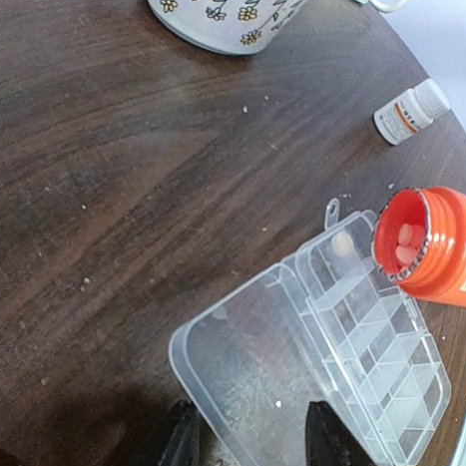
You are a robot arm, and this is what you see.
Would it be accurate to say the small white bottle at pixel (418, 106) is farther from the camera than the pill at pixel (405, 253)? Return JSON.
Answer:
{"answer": "yes"}
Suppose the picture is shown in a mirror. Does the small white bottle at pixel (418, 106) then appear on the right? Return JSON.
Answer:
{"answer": "no"}
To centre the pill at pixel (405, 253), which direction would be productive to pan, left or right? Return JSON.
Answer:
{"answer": "right"}
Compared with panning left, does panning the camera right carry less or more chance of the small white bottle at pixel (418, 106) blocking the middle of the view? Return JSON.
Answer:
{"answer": "more"}
